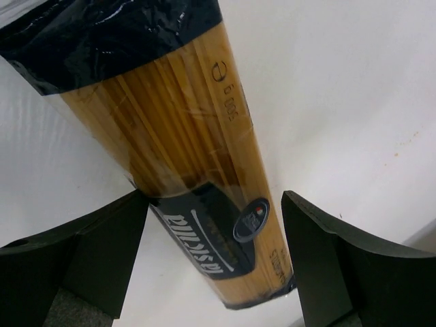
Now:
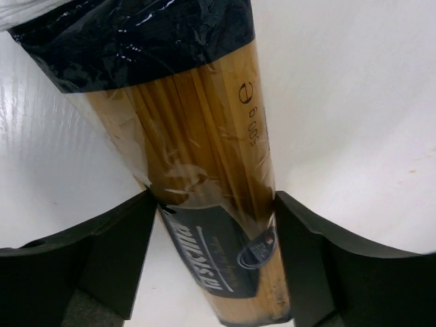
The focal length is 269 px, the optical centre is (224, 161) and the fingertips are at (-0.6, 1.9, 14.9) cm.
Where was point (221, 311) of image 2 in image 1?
[224, 295]
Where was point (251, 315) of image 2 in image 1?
[253, 291]
